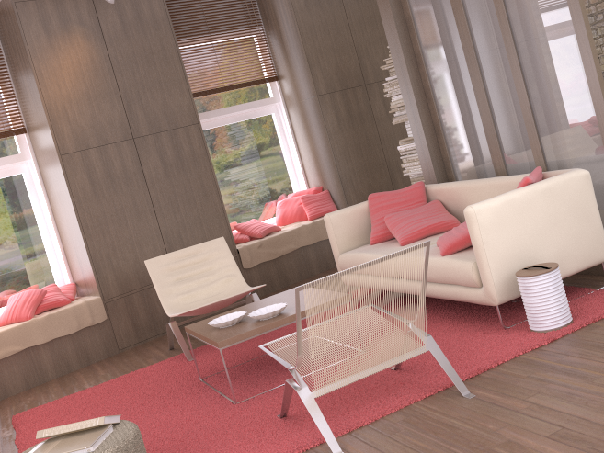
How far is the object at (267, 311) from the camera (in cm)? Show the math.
Endpoints: (248, 316), (286, 303)
Physical span ≈ 24.0 cm
Span in the image = √((286 − 248)² + (316 − 303)²) = 40 px
Focal length ≈ 820 px
Depth = focal length × physical span ÷ span in the image = 820 × 24.0 ÷ 40 = 492.0 cm
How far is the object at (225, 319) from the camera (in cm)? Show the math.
Endpoints: (208, 324), (246, 311)
Physical span ≈ 24.7 cm
Span in the image = √((246 − 208)² + (324 − 311)²) = 40 px
Depth = focal length × physical span ÷ span in the image = 820 × 24.7 ÷ 40 = 506.4 cm
